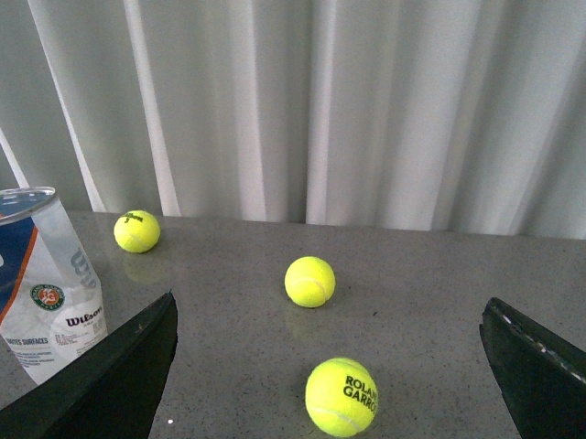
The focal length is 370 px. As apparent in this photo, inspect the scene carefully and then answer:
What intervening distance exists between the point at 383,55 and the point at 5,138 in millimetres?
670

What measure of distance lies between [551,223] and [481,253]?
0.193 metres

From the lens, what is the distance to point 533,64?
0.532 m

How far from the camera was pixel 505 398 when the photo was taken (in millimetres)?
89

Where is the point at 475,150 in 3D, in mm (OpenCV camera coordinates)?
(320, -129, 637)

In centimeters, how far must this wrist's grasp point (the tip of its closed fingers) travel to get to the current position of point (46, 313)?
29.3

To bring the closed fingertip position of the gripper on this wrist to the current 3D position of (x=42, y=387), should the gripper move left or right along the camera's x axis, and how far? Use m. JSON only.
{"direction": "left", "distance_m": 0.053}

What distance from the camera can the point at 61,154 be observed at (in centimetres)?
69.6

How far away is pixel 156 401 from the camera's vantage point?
0.089 meters

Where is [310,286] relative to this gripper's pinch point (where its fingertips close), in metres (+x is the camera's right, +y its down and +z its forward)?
(0.014, 0.057, 0.364)

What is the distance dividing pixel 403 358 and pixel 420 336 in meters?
0.046

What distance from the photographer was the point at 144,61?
55.6 cm

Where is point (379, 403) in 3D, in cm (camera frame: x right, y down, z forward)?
(8.9, 18.6, 37.4)

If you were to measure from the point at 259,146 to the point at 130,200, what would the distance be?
315 millimetres

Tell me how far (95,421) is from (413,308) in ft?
1.580

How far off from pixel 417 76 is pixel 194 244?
0.455 metres

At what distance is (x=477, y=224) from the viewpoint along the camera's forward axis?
2.287 ft

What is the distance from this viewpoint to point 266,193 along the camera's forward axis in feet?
2.211

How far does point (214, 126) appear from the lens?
25.53 inches

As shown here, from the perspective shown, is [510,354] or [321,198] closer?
[510,354]

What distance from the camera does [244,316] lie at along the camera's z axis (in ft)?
1.577

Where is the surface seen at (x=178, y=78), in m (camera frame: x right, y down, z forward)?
(-0.186, -0.236, 0.587)

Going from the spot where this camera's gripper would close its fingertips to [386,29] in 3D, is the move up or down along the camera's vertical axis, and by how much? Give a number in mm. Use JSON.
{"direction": "up", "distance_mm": 307}

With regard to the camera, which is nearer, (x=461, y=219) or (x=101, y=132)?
(x=101, y=132)

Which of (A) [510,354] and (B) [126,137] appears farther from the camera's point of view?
(B) [126,137]

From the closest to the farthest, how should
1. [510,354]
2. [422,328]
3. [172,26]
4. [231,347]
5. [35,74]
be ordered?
1. [510,354]
2. [231,347]
3. [422,328]
4. [172,26]
5. [35,74]

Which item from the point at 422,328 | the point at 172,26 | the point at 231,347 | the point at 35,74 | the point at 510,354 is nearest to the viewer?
the point at 510,354
